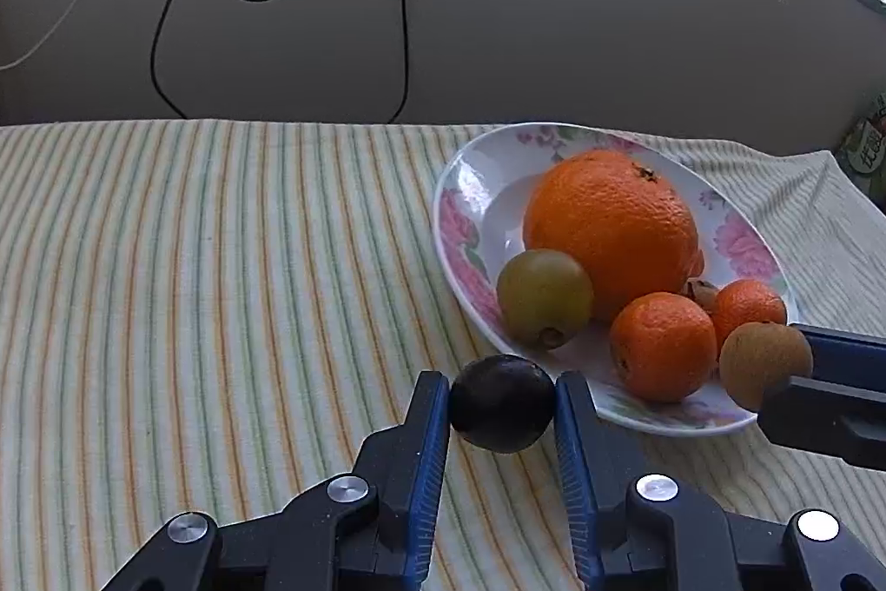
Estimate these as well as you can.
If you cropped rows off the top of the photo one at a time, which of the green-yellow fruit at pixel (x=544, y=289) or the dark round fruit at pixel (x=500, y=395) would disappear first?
the green-yellow fruit
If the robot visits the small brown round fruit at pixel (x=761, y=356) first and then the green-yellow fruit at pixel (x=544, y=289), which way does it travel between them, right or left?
left
